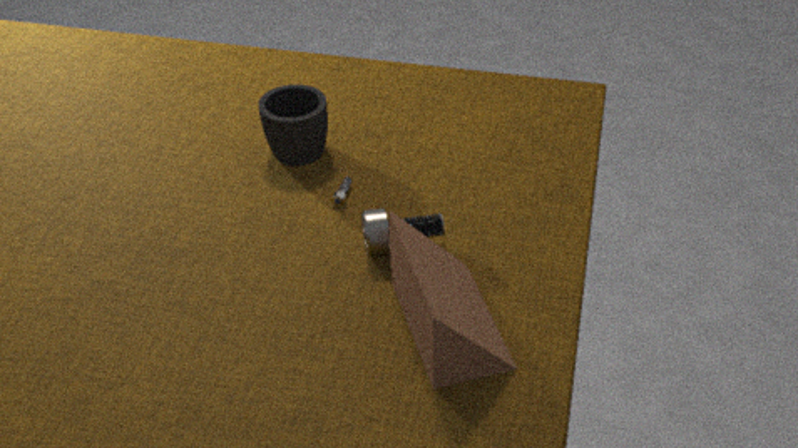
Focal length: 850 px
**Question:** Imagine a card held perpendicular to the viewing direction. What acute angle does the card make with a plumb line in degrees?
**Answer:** 40

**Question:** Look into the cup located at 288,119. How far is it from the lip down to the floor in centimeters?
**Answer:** 3.6

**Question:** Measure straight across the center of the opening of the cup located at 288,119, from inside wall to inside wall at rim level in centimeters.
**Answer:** 3.9

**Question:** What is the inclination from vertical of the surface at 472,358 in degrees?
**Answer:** 0

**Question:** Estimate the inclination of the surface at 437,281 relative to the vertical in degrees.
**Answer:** 41

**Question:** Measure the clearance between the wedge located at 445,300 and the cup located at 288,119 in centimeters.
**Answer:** 13.3

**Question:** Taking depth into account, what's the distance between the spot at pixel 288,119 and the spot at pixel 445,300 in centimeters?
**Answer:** 20.4

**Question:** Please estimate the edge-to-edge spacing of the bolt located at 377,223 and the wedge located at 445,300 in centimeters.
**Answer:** 1.5

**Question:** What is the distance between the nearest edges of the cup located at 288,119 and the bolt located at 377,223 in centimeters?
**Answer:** 8.8

